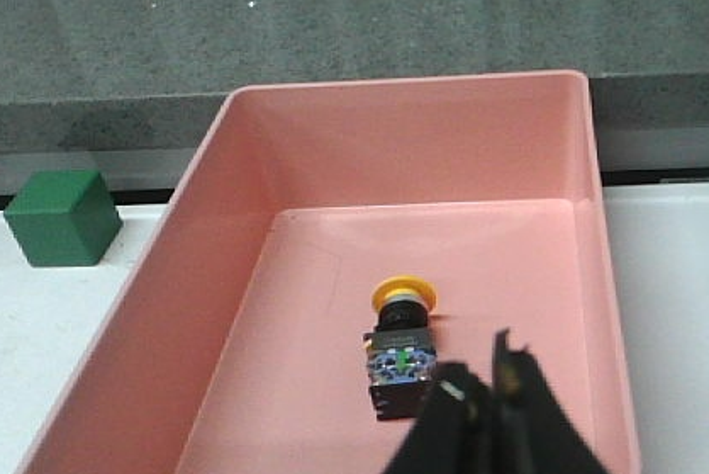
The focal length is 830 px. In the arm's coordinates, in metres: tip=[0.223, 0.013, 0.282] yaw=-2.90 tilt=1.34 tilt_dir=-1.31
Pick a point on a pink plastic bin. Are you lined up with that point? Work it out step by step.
Pink plastic bin: at (212, 439)
Spot straight below the gripper: below the image
Gap right in the image ≈ -0.170 m
Gap up in the image ≈ 0.220 m
Image right, in the arm's axes = (cos(yaw), sin(yaw)) = (cos(-2.90), sin(-2.90)) = (-0.971, -0.239)
Image up, in the arm's axes = (-sin(yaw), cos(yaw)) = (0.239, -0.971)
Move = gap right × image right + gap up × image up = -0.170 × (-0.971, -0.239) + 0.220 × (0.239, -0.971) = (0.218, -0.173) m
Target = tip + move = (0.223, 0.013) + (0.218, -0.173) = (0.441, -0.160) m
Distance to move = √(0.218² + (-0.173)²) = 0.278 m
Lined up (within 0.02 m)? 0.278 ≥ 0.02, so no
